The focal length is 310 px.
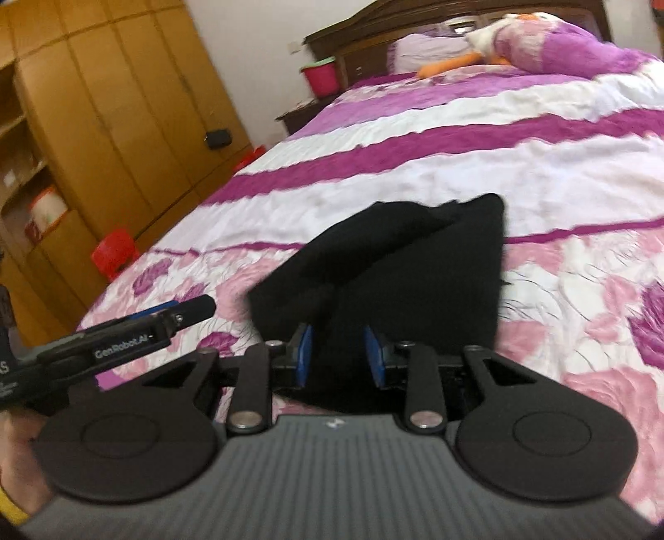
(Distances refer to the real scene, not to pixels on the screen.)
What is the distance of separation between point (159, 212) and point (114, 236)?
0.461 metres

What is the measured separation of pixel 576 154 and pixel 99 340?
20.59 inches

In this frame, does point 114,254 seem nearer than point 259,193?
No

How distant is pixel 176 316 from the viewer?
0.606 ft

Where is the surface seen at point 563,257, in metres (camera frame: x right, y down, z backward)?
(0.214, 0.002, -0.234)

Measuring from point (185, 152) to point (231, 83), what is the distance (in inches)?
32.49

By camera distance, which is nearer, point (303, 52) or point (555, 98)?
point (555, 98)

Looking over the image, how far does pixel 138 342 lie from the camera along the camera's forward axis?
0.145 m

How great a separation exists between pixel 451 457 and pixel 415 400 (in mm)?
19

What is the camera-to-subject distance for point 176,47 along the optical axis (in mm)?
1869

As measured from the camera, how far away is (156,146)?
1.838 meters

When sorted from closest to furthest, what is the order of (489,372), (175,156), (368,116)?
(489,372)
(368,116)
(175,156)

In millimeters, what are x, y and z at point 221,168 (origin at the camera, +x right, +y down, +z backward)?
(-950, -716, -2380)

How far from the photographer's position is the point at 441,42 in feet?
4.641

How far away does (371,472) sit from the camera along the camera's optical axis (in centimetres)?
4.2

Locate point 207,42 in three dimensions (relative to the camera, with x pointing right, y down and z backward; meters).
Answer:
(-1.148, -1.899, -2.102)

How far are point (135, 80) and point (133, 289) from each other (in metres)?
1.963

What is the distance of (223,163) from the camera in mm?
2393

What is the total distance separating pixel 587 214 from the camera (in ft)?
0.826

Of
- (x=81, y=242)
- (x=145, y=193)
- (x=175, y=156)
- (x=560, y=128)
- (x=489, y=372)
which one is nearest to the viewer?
(x=489, y=372)

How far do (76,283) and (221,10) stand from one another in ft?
7.743

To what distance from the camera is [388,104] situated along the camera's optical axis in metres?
1.072

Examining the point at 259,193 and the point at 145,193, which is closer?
the point at 259,193
